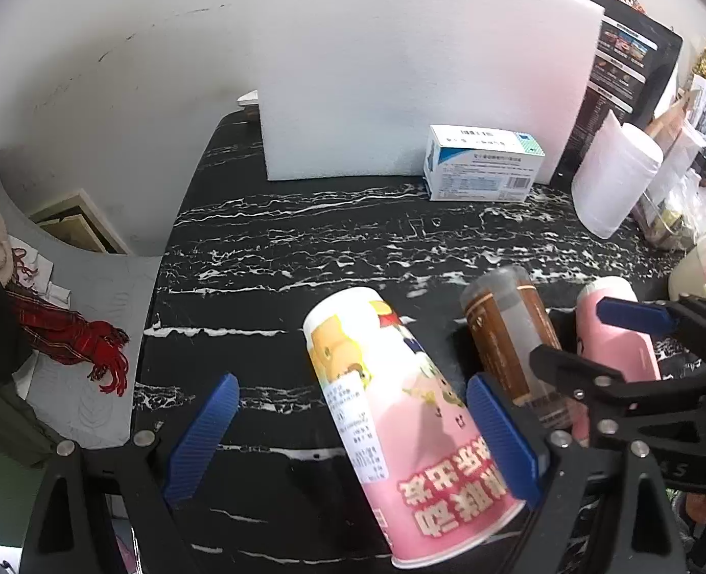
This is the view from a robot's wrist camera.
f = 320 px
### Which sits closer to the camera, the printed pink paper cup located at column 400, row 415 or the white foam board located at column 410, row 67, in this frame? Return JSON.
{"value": "printed pink paper cup"}

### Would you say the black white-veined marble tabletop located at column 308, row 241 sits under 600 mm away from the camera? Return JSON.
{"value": true}

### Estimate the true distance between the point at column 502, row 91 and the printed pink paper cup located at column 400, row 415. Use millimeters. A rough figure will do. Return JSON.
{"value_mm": 309}

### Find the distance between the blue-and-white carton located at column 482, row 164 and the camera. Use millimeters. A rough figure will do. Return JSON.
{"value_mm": 277}

